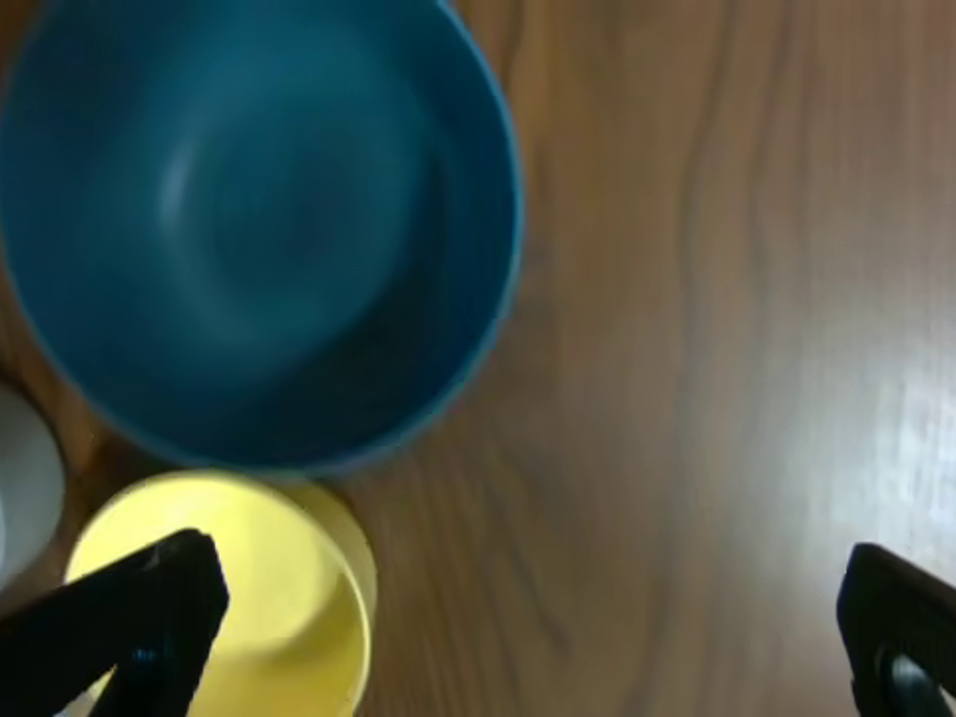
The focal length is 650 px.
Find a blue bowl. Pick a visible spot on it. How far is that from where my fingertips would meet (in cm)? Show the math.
Where the fingertips would meet: at (520, 593), depth ≈ 9.5 cm
Blue bowl: at (255, 168), depth ≈ 25.2 cm
Ahead = object depth - fingertip depth = 25.2 - 9.5 = 15.7 cm
Right of the fingertips ≈ -10.4 cm
Down from the fingertips ≈ -10.8 cm
Total distance = sqrt(ahead^2 + right^2 + down^2) = sqrt(15.7^2 + (-10.4)^2 + (-10.8)^2) = 21.7 cm
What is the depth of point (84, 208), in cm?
22.9
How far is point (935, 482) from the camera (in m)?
0.251
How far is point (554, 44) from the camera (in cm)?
23.8
